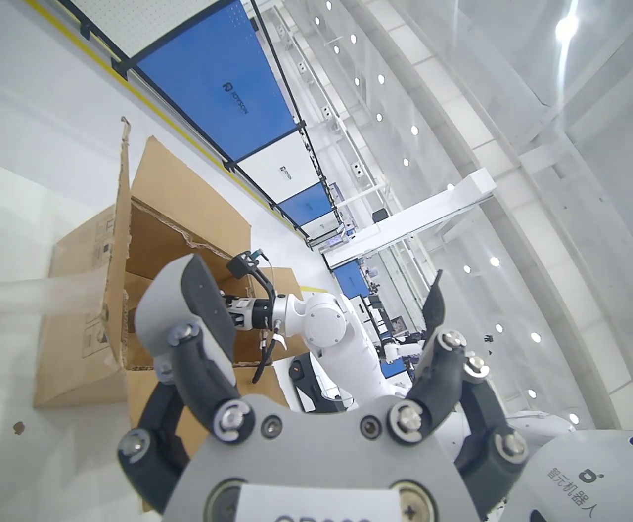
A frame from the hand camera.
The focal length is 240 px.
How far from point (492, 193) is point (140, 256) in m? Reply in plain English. I'd say 9.01 m.
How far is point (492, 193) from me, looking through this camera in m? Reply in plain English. Point (492, 193) sits about 7.15 m away.
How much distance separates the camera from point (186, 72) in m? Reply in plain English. Roughly 1.87 m from the viewpoint.
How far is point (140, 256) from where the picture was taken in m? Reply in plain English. That's 0.42 m.
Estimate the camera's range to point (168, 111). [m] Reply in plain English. It's 2.09 m away.
